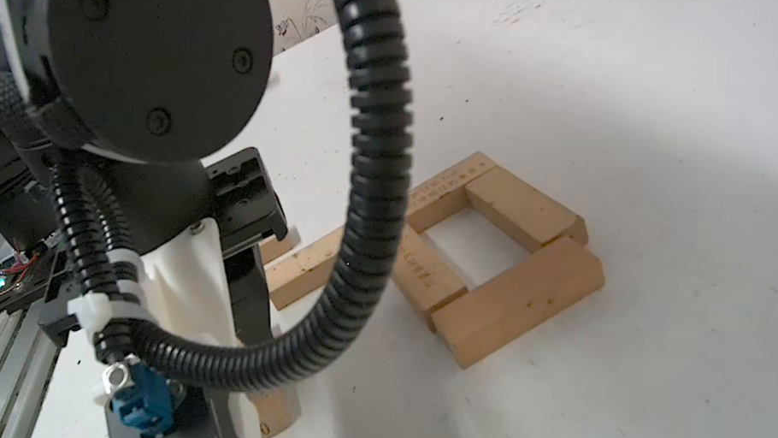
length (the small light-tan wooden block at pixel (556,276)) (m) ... 0.076
